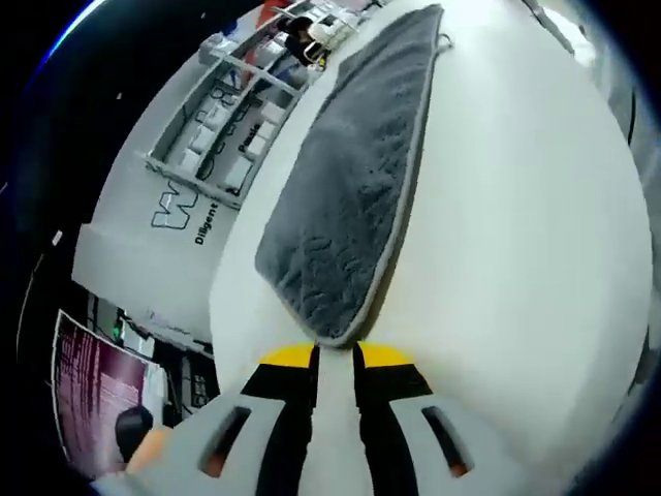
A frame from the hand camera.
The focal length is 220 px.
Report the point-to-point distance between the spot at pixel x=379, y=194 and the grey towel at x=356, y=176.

about 47 mm

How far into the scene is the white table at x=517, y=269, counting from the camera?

about 77 mm

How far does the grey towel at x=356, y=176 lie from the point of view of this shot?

about 206 mm

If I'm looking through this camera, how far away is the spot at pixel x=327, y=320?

about 165 mm

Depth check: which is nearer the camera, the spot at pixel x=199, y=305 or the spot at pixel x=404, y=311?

the spot at pixel x=404, y=311

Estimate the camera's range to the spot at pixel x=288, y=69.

about 2614 mm

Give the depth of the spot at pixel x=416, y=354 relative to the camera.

about 105 mm

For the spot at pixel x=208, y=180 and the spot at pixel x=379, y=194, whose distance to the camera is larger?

the spot at pixel x=208, y=180

